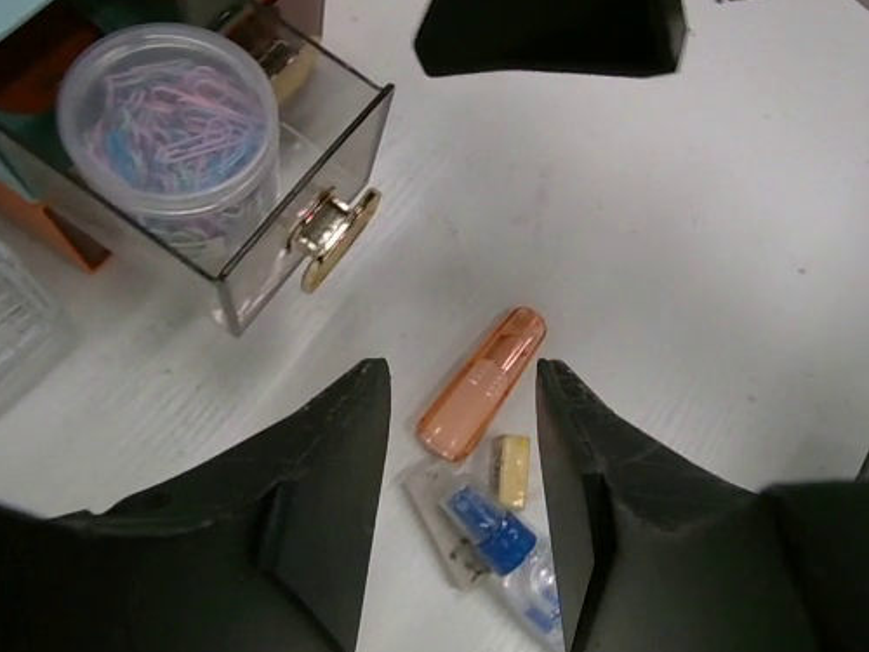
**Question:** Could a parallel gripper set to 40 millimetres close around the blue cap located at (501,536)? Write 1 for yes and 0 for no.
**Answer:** 1

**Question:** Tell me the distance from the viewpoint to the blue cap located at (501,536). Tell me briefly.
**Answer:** The distance between the lens and the blue cap located at (501,536) is 284 millimetres.

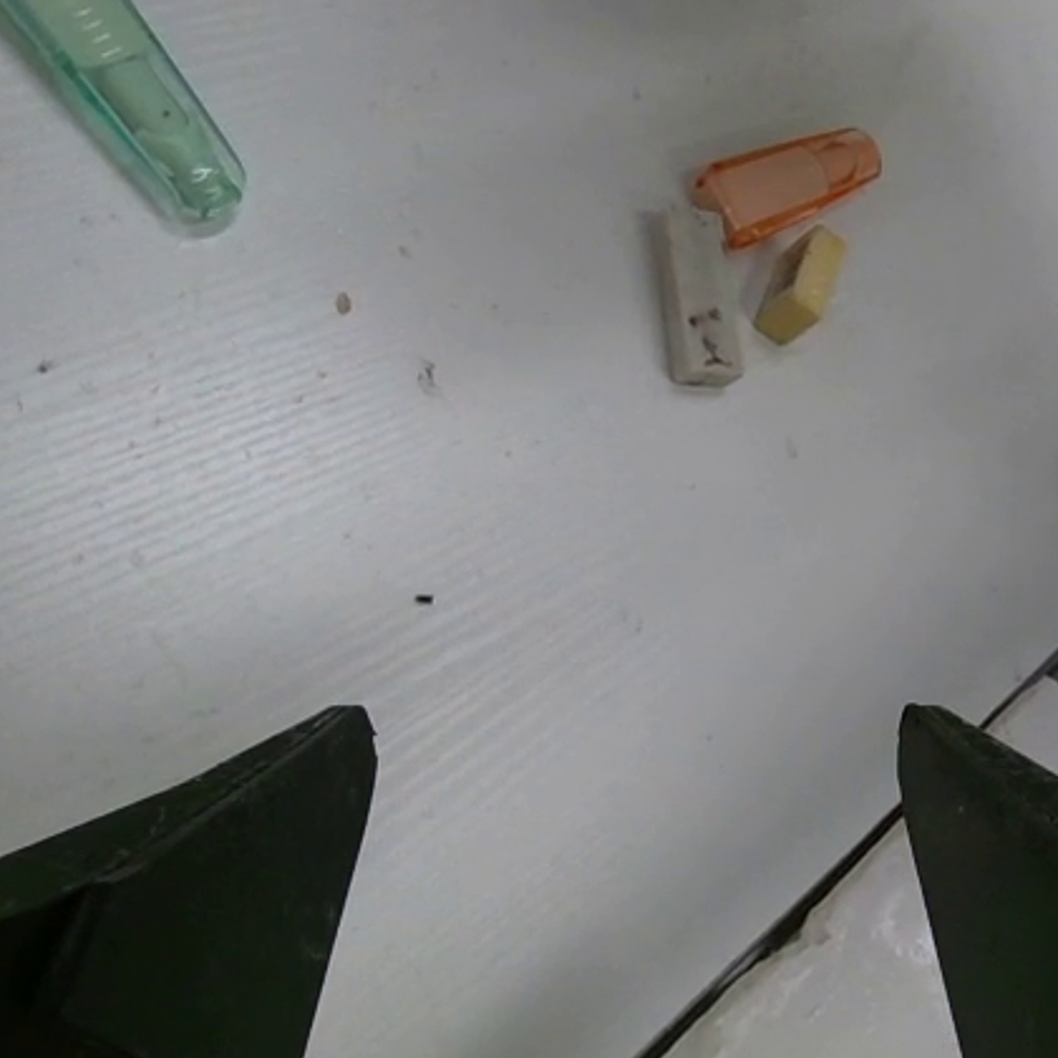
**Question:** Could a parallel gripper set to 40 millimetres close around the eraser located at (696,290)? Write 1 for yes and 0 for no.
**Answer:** 1

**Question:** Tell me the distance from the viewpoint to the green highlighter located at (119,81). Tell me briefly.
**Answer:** The distance between the lens and the green highlighter located at (119,81) is 224 millimetres.

